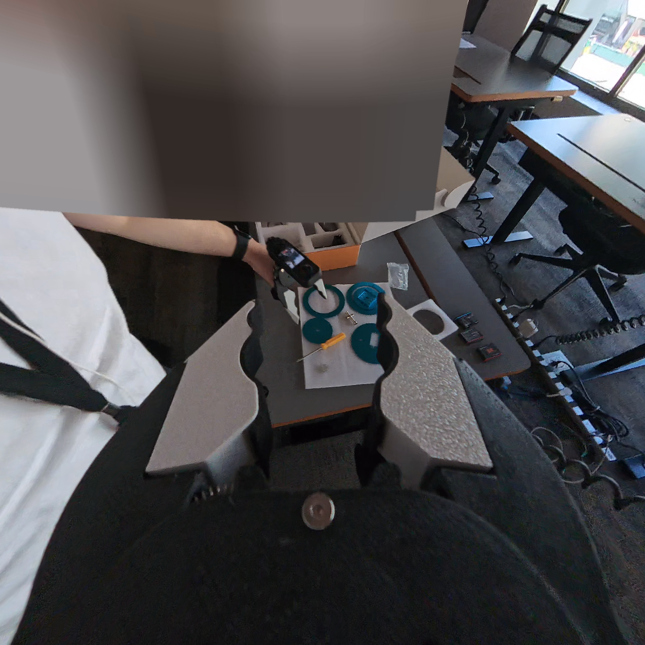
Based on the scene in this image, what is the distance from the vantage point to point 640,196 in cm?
103.6

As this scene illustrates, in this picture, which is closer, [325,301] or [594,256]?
[325,301]

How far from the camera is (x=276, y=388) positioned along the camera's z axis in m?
0.637

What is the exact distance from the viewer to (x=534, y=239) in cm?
205.2

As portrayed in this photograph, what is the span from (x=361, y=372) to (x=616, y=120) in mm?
2058

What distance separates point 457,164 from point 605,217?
85.8cm

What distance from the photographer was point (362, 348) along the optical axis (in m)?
0.700

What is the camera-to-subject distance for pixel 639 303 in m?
1.751

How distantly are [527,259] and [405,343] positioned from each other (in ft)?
7.752

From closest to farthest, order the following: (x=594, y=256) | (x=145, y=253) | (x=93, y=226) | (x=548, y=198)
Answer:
1. (x=93, y=226)
2. (x=594, y=256)
3. (x=145, y=253)
4. (x=548, y=198)

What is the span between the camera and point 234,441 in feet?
0.218

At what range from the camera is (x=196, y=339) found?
1.494 m

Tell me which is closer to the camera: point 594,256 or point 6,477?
point 6,477

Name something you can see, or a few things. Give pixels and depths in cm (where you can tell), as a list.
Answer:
- power strip [558, 384]: 138.5 cm
- ring [341, 304]
- orange box [335, 258]: 81.2 cm

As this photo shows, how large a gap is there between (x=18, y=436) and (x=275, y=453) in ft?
3.597

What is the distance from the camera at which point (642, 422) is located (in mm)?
1336

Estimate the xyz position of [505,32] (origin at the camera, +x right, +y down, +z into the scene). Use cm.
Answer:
(220.9, -350.3, 326.8)

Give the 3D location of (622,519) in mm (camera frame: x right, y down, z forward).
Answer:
(1234, 811, 1114)
